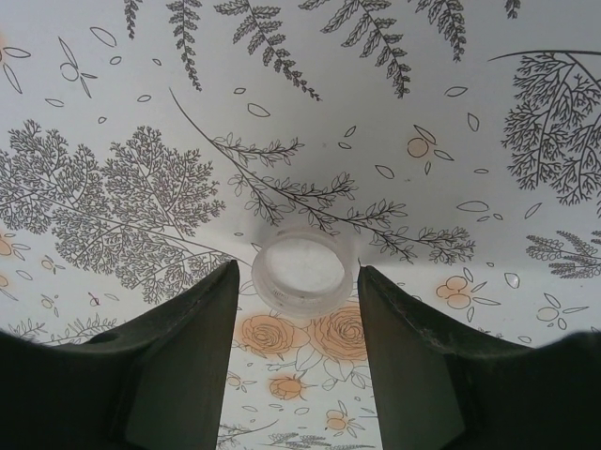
Q1. Which lies at the greater depth: the surface at (211, 88) or the small white bottle cap at pixel (300, 272)?
(A) the small white bottle cap at pixel (300, 272) (B) the surface at (211, 88)
A1. A

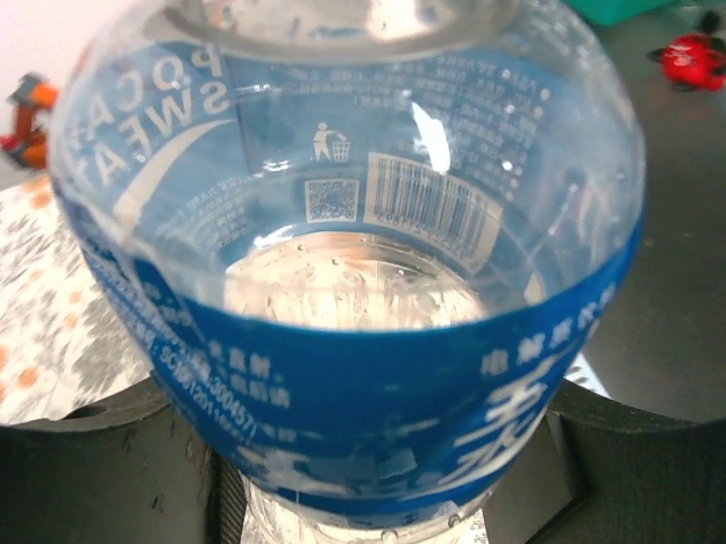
Q2. Which lies at the greater depth: the surface at (45, 137) or the surface at (579, 527)?
(A) the surface at (579, 527) (B) the surface at (45, 137)
A2. B

